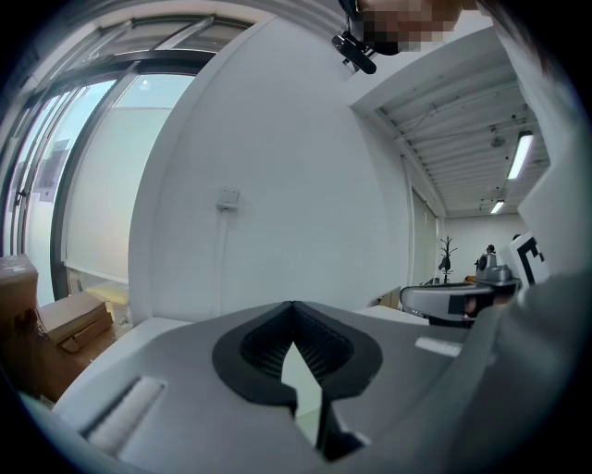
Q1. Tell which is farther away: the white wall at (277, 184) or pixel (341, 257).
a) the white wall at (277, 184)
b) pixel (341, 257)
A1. b

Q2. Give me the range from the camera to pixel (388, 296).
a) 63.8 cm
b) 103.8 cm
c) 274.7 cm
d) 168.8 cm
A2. b

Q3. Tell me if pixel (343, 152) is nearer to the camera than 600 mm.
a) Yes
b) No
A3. b

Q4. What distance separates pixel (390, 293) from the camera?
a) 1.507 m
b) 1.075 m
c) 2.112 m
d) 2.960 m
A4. b

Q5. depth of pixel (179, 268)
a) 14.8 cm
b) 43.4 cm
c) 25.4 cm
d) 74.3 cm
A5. b

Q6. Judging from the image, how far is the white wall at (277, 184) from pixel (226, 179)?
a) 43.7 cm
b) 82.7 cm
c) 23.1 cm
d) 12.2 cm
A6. c

